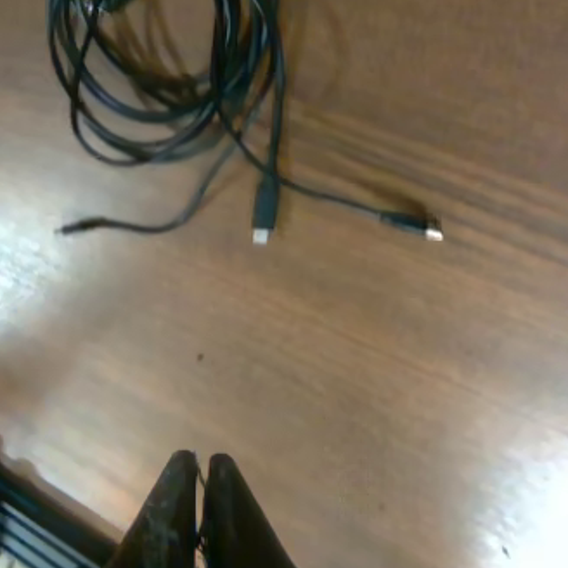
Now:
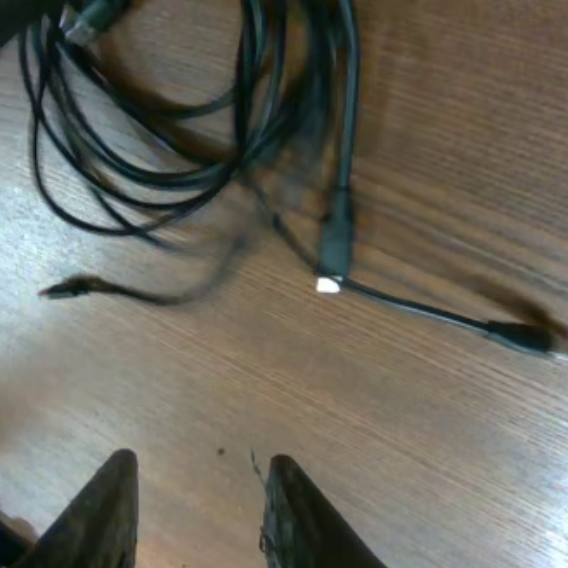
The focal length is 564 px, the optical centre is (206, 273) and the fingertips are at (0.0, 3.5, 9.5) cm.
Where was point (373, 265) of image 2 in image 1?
[307, 178]
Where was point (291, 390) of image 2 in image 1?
[255, 292]
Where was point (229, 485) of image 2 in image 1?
[206, 389]
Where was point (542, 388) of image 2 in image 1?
[429, 262]
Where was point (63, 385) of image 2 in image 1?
[71, 318]
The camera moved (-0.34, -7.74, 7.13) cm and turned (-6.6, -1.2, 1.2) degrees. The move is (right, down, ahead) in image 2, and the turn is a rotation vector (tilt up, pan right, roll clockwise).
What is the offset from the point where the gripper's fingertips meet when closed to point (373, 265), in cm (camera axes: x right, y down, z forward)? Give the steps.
Same point in image 1: (307, 178)
Lens distortion: small
Corrected for the turn = (307, 178) rotated by (6.6, 1.2, -1.2) degrees = (319, 107)
Disparity in y = 107 - 265 = -158 px
Pixels from centre = 107 - 273 = -166 px
Depth = (focal length * move down - pixels from centre * move ahead) / disparity = (564 * (-7.74) - (-166) * 7.13) / (-158) = (-4365.36 - (-1183.58)) / (-158) = -3181.78 / (-158) = 20.1 cm
Right of the camera = (x - centre x) * depth / focal length = (373 - 206) * 20.1 / 564 = 6.0 cm
Down from the camera = (y - centre y) * depth / focal length = (265 - 273) * 20.1 / 564 = -0.3 cm
From the fingertips = (right, down, depth) - fingertips = (6.0, -0.3, 20.1) - (0.0, 3.5, 9.5) = (6.0, -3.8, 10.6) cm
Would closing now pinch that exact spot? no
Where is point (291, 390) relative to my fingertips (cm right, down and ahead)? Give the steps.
Same point in image 1: (255, 292)
Lens distortion: small
Corrected for the turn = (255, 292) rotated by (6.6, 1.2, -1.2) degrees = (267, 226)
Disparity in y = 226 - 390 = -164 px
Pixels from centre = 226 - 273 = -47 px
Depth = (focal length * move down - pixels from centre * move ahead) / disparity = (564 * (-7.74) - (-47) * 7.13) / (-164) = (-4365.36 - (-335.11)) / (-164) = -4030.25 / (-164) = 24.6 cm
Right of the camera = (x - centre x) * depth / focal length = (291 - 206) * 24.6 / 564 = 3.7 cm
Down from the camera = (y - centre y) * depth / focal length = (390 - 273) * 24.6 / 564 = 5.1 cm
From the fingertips = (right, down, depth) - fingertips = (3.7, 5.1, 24.6) - (0.0, 3.5, 9.5) = (3.7, 1.6, 15.1) cm
Would closing now pinch that exact spot? no
